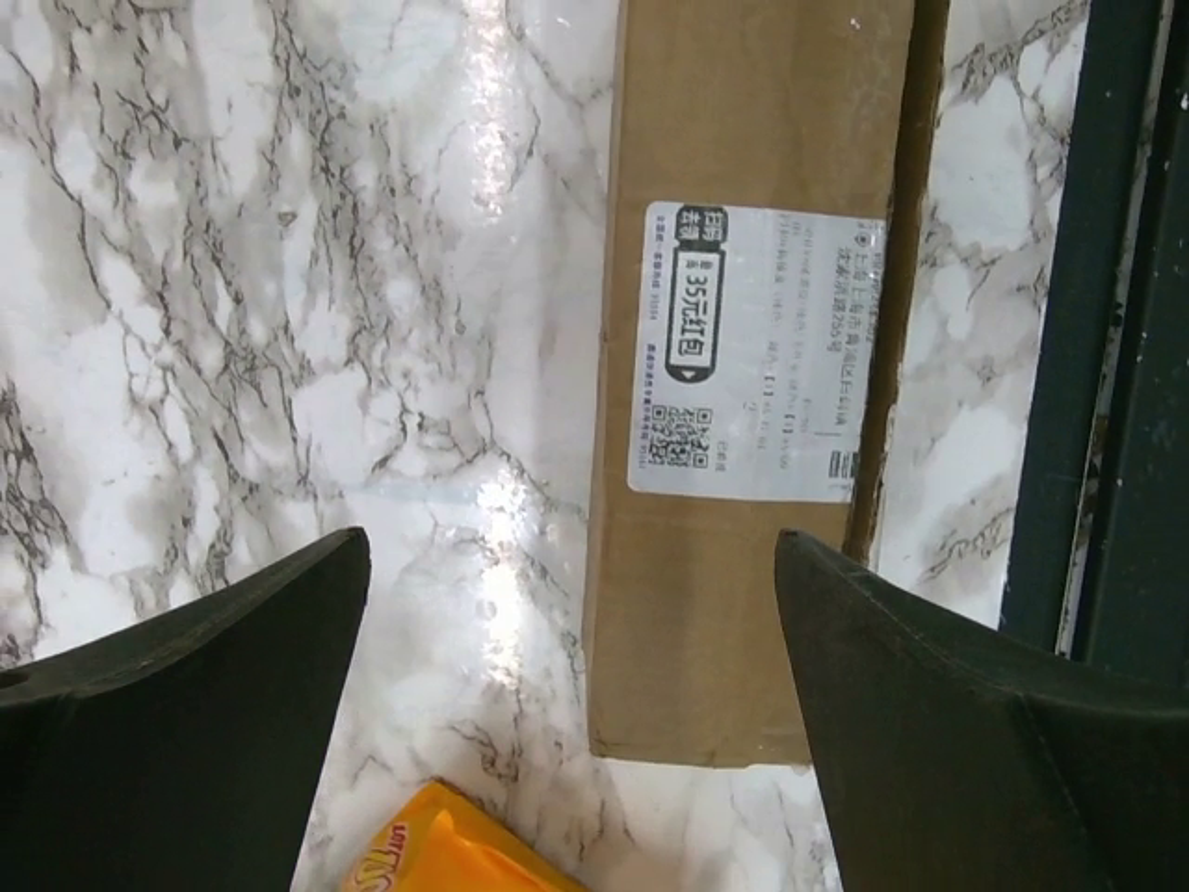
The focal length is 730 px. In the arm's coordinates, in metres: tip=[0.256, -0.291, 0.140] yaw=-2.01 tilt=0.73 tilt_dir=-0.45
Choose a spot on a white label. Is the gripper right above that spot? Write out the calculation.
White label: at (758, 350)
Spot straight below the gripper: (581, 457)
Error right in the image ≈ 0.049 m
Error up in the image ≈ 0.040 m
Image right, in the arm's axes = (cos(yaw), sin(yaw)) = (cos(-2.01), sin(-2.01)) = (-0.425, -0.905)
Image up, in the arm's axes = (-sin(yaw), cos(yaw)) = (0.905, -0.425)
Move = error right · image right + error up · image up = 0.049 · (-0.425, -0.905) + 0.040 · (0.905, -0.425) = (0.015, -0.061) m
Target = tip + move = (0.256, -0.291) + (0.015, -0.061) = (0.271, -0.352) m
Length of the move = √(0.015² + (-0.061)²) = 0.063 m
Lined up (within 0.02 m)? 0.063 ≥ 0.02, so no
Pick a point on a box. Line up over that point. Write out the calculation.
Box: at (755, 539)
Spot straight below the gripper: (581, 457)
Error right in the image ≈ 0.049 m
Error up in the image ≈ -0.012 m
Image right, in the arm's axes = (cos(yaw), sin(yaw)) = (cos(-2.01), sin(-2.01)) = (-0.425, -0.905)
Image up, in the arm's axes = (-sin(yaw), cos(yaw)) = (0.905, -0.425)
Move = error right · image right + error up · image up = 0.049 · (-0.425, -0.905) + (-0.012) · (0.905, -0.425) = (-0.032, -0.039) m
Target = tip + move = (0.256, -0.291) + (-0.032, -0.039) = (0.224, -0.330) m
Length of the move = √((-0.032)² + (-0.039)²) = 0.050 m
Already lined up (within 0.02 m)? 0.050 ≥ 0.02, so no
